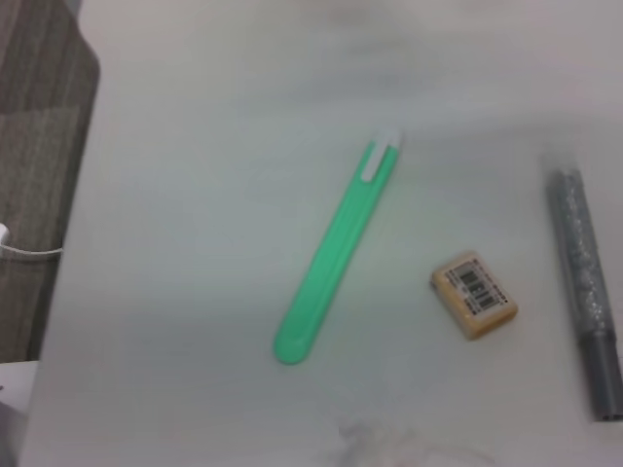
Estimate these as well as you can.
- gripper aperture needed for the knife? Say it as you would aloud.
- Fifteen millimetres
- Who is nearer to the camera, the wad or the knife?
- The wad
